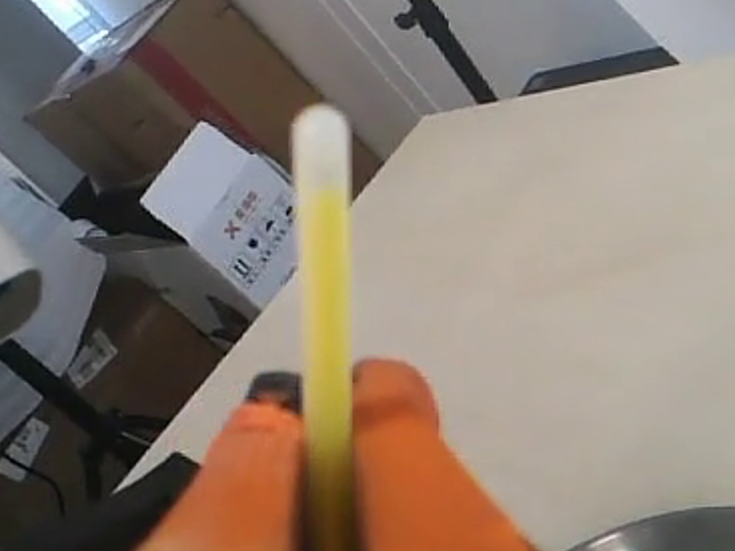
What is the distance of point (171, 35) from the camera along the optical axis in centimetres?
230.4

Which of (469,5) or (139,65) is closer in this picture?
(469,5)

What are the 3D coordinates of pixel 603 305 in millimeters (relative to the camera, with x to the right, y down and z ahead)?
(137, 17, 588)

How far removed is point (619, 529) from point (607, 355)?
138mm

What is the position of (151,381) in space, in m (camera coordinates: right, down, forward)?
(-0.452, 0.221, 2.073)

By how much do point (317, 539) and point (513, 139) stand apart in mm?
737

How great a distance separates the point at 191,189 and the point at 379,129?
33.28 inches

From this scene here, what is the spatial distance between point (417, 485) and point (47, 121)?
279.8cm

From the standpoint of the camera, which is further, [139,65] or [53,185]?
[53,185]

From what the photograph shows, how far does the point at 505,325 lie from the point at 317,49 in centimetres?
179.9

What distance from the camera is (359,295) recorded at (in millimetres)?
796

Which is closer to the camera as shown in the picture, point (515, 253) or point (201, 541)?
point (201, 541)

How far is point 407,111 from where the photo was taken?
2.315 m

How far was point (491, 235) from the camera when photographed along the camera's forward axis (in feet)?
2.388

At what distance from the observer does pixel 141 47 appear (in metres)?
2.257

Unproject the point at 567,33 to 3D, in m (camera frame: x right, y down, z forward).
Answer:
(0.356, -0.431, 1.745)

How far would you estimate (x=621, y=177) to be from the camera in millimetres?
669

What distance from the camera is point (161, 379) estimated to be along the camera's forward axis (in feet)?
6.835

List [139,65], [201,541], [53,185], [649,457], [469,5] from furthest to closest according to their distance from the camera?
1. [53,185]
2. [139,65]
3. [469,5]
4. [649,457]
5. [201,541]

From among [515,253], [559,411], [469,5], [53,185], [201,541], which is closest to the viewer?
[201,541]

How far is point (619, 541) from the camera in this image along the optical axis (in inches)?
17.02

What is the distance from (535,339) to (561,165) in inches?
6.98

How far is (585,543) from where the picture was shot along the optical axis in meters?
0.440
